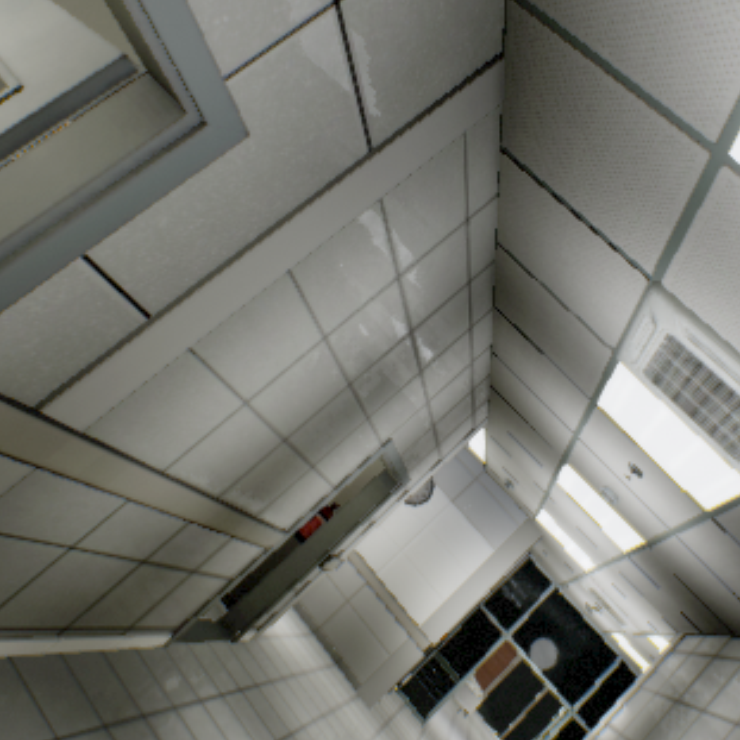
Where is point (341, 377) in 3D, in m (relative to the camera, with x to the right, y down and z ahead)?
(-0.14, 0.01, 4.45)

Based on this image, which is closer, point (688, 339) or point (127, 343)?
point (127, 343)

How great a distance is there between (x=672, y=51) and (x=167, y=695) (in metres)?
5.01

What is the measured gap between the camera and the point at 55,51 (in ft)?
7.94

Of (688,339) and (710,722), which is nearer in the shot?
(688,339)

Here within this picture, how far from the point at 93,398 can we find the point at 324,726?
6.43 m

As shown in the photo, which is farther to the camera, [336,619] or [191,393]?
[336,619]

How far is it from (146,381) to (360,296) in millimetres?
1157

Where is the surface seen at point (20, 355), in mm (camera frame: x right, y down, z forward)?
(-1042, -64, 2458)

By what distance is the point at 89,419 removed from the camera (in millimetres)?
2946

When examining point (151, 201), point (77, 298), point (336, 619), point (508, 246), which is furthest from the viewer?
point (336, 619)

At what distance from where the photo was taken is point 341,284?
354 cm

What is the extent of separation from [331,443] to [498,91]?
2.86 m

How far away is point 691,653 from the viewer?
728 centimetres

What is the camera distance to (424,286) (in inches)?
168

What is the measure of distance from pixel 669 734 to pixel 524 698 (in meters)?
21.6

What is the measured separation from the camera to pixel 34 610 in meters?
4.00

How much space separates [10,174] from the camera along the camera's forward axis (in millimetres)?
2099

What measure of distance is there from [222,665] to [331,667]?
165 inches

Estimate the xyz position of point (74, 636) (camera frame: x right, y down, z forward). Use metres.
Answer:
(-1.58, 1.42, 4.64)

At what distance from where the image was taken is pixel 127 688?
16.4ft

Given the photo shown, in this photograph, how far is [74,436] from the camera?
2.93 metres

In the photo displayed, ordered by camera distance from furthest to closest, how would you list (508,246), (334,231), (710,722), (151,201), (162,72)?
(710,722)
(508,246)
(334,231)
(151,201)
(162,72)
